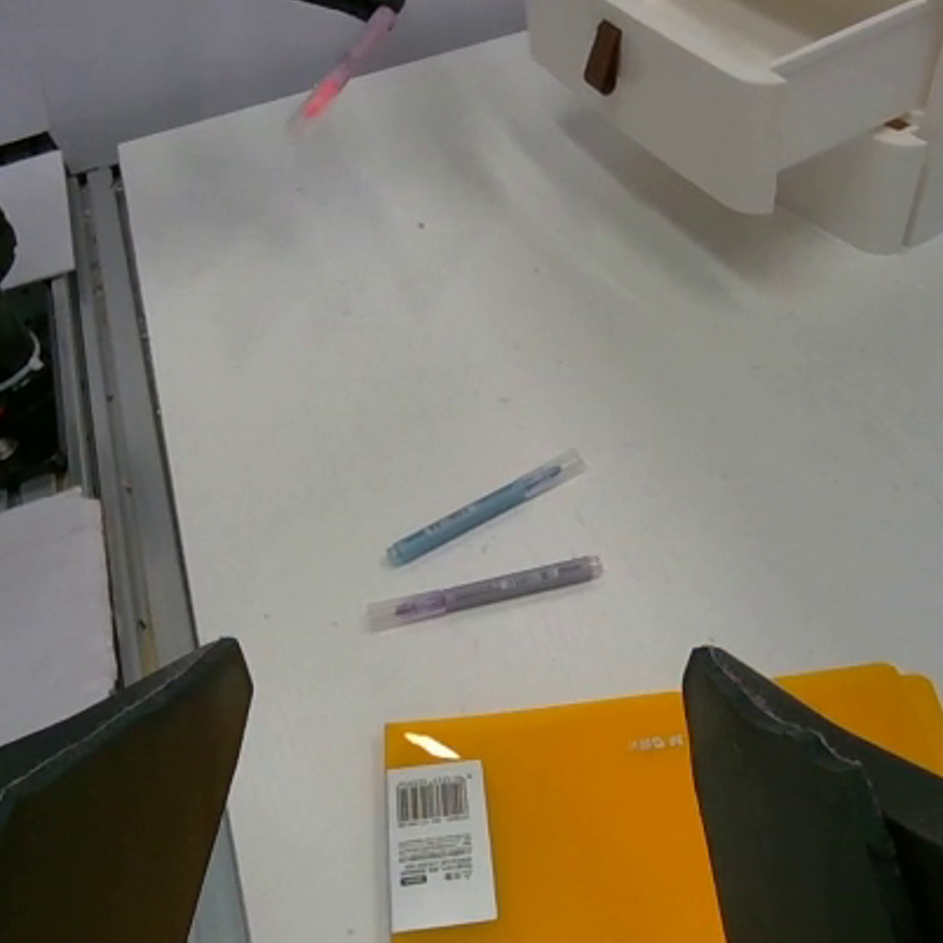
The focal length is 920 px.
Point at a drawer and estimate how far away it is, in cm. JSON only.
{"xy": [733, 83], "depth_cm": 46.9}
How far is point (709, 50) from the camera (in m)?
0.49
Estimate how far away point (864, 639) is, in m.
0.43
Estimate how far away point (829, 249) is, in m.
0.60
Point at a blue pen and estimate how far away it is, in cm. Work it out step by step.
Position in the image: (566, 465)
Edge pixels: (391, 558), (580, 459)
Size in pixels = √((580 − 391)² + (558 − 459)²) = 213 px
Actual size ≈ 11.9 cm
Distance = focal length × actual size / size in pixels = 920 × 11.9 / 213 = 51.4 cm
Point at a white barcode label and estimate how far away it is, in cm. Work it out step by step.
Position in the image: (437, 801)
Edge pixels: (429, 765), (445, 926)
Size in pixels = √((445 − 429)² + (926 − 765)²) = 162 px
Actual size ≈ 6.8 cm
Distance = focal length × actual size / size in pixels = 920 × 6.8 / 162 = 38.6 cm
